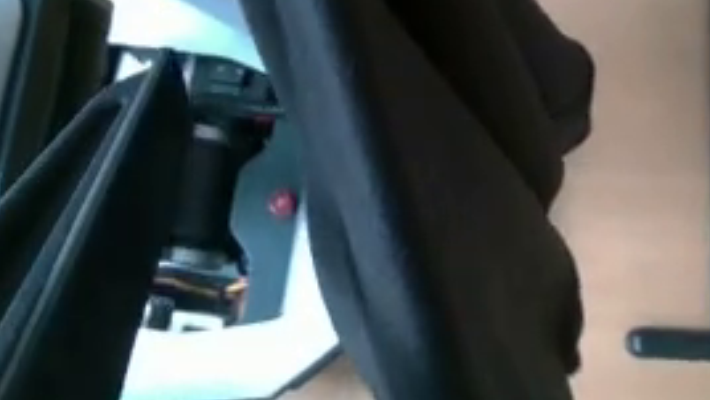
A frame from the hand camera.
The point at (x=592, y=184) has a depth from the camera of 1244 mm.
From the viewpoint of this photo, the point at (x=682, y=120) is 1226 mm away.
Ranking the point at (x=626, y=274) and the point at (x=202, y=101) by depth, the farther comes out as the point at (x=626, y=274).
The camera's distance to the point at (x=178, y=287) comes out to 1159 mm.
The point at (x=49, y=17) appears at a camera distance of 443 mm.
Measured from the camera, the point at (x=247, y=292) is 1096 mm away.
